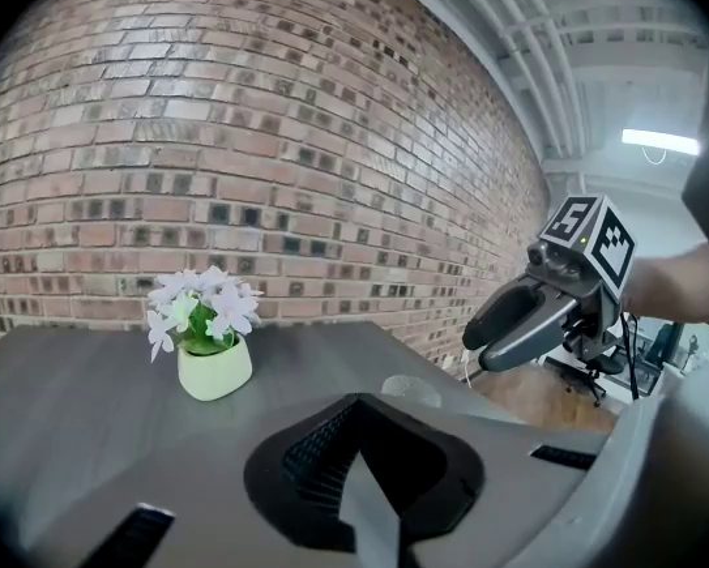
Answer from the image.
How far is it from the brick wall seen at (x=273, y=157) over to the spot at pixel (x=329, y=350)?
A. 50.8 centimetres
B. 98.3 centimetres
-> A
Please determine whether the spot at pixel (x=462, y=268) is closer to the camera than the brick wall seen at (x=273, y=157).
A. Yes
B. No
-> B
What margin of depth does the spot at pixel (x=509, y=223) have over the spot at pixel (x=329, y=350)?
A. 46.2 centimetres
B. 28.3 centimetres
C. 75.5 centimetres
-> C
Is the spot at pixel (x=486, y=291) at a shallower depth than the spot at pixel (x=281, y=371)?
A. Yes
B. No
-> B
